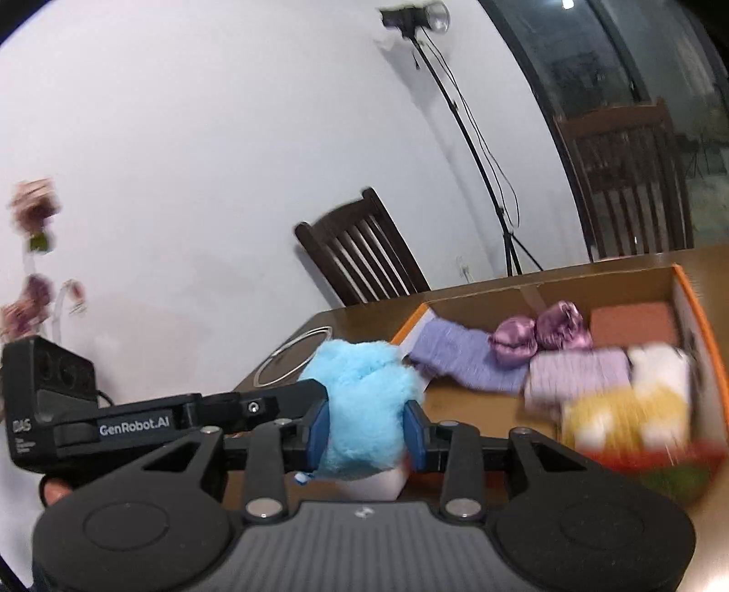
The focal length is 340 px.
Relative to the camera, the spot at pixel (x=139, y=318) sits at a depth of 0.6m.
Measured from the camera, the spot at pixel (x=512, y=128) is 1.4m away.
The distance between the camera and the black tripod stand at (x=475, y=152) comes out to 1.4m.
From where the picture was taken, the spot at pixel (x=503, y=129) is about 1.4m away.
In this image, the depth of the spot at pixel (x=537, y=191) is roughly 1.5m.
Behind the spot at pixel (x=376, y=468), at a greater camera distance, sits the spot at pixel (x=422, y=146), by 1.3m.
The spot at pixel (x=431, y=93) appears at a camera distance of 1.4m.
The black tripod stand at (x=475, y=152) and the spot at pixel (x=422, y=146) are 0.3m apart.
